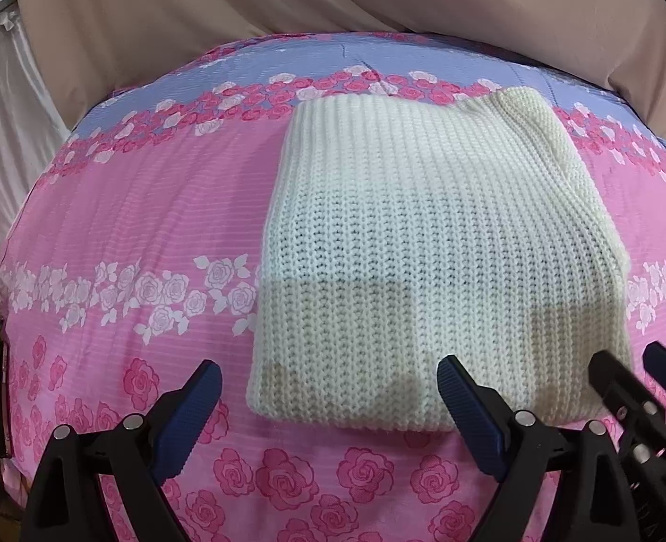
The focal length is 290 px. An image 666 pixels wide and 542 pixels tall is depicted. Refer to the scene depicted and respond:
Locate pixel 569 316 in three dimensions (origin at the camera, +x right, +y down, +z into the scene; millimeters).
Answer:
(123, 22, 112)

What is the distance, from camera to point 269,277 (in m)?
0.142

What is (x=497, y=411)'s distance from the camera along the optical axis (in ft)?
0.231

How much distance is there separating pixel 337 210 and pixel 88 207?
288 millimetres

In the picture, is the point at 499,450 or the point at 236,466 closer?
the point at 499,450

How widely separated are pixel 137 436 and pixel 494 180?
0.201 metres

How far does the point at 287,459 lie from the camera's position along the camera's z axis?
133 millimetres

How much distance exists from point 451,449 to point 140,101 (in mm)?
596

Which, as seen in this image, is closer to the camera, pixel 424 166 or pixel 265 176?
pixel 424 166

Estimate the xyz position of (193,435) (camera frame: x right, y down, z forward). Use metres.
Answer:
(-0.047, 0.055, 0.078)

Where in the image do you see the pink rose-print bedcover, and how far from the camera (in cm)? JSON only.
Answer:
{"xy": [140, 216], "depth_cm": 21.9}

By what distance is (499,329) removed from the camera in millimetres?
126

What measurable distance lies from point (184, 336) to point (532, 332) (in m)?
0.205

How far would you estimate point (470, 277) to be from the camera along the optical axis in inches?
5.17

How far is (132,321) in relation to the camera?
6.86 inches

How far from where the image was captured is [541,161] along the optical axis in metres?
0.150

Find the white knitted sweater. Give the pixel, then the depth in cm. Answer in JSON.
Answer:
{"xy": [428, 273], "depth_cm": 13.4}

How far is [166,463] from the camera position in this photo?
5.8cm
